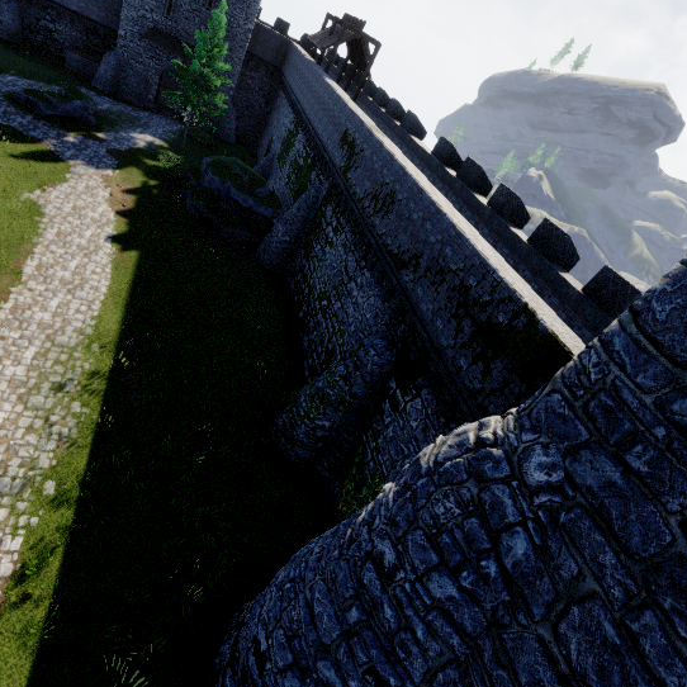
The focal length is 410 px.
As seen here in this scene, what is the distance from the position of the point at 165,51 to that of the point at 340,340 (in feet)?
110

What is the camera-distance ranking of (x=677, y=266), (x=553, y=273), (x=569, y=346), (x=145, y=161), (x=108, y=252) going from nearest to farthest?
(x=677, y=266), (x=569, y=346), (x=553, y=273), (x=108, y=252), (x=145, y=161)

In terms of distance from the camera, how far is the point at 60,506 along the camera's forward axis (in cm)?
1099

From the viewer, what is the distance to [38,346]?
13.9 meters

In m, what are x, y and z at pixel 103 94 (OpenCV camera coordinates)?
(-20.57, -21.38, 32.99)

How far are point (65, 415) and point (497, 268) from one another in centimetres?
1351

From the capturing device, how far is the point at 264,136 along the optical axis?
40.8 meters

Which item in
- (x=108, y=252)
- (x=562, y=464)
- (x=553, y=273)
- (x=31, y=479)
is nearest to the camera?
(x=562, y=464)

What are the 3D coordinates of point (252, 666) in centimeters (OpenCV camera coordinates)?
(-185, 652, 863)

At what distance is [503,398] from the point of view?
355 inches

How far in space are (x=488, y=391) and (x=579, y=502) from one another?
4.76m

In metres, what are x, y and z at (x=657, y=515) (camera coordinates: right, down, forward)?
(3.04, 1.65, 4.11)

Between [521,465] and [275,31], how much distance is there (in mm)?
44939

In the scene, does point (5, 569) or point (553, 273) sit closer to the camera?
point (5, 569)

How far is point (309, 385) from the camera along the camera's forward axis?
1536cm

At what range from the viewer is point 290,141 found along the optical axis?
31.0m

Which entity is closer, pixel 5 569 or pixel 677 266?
pixel 677 266

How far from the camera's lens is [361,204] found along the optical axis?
55.3ft

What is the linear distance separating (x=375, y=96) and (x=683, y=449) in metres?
30.2

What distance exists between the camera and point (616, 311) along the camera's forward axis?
11428 millimetres

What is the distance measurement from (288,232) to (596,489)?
71.6 ft

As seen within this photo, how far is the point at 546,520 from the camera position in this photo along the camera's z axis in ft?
16.3

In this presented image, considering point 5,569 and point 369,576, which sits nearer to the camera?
point 369,576
